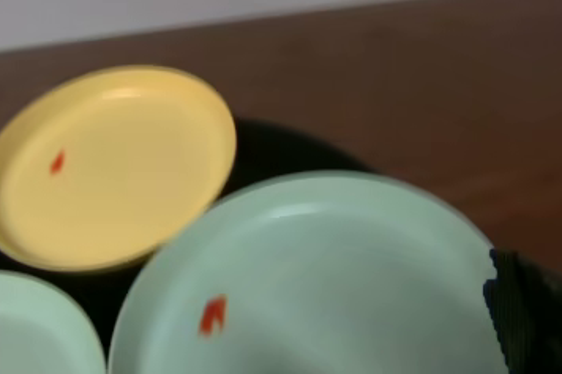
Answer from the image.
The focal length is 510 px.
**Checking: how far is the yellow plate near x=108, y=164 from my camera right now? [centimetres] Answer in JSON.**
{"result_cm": 37.5}

